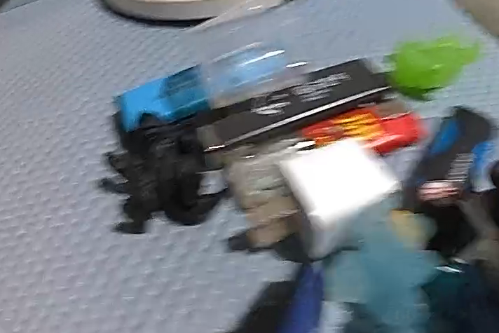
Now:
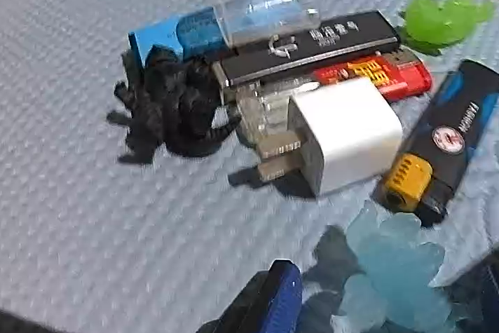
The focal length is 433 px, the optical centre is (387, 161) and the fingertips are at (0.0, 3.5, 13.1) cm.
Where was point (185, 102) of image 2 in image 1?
[177, 172]
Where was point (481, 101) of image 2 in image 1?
[475, 150]
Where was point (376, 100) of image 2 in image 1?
[367, 160]
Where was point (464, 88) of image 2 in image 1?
[456, 138]
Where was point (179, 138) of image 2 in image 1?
[173, 207]
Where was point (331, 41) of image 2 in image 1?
[319, 96]
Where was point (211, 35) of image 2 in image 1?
[198, 96]
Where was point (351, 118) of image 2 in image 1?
[343, 182]
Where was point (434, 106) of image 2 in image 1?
[427, 157]
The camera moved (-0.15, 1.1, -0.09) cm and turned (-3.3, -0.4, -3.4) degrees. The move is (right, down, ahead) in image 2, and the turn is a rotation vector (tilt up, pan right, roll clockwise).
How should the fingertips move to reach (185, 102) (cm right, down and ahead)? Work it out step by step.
Same point in image 1: (177, 172)
Lens distortion: too large to triangulate
Estimated depth ≈ 13.2 cm
Right of the camera ≈ -6.7 cm
Down from the camera ≈ -2.0 cm
From the fingertips = (right, down, depth) − fingertips = (-6.7, -2.0, 13.2) − (0.0, 3.5, 13.1) = (-6.7, -5.5, 0.1) cm
If I closed now, would that point be between the fingertips? no
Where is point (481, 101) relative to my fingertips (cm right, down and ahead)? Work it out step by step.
Same point in image 1: (475, 150)
Lens distortion: small
Corrected for the turn = (475, 150) rotated by (3.3, 0.4, 3.4) degrees = (480, 130)
Shift in y = 130 − 101 = 29 px
Pixels from centre = 130 − 161 = -31 px
Depth = (focal length × move down − pixels from centre × move ahead) / shift = (433 × 1.1 − (-31) × (-0.09)) / 29 = (476.3 − 2.79) / 29 = 473.51 / 29 = 16.3 cm
Right of the camera = (x − centre x) × depth / focal length = (481 − 387) × 16.3 / 433 = 3.5 cm
Down from the camera = (y − centre y) × depth / focal length = (101 − 161) × 16.3 / 433 = -2.3 cm
From the fingertips = (right, down, depth) − fingertips = (3.5, -2.3, 16.3) − (0.0, 3.5, 13.1) = (3.5, -5.8, 3.2) cm
If I closed now, would that point be between the fingertips? no
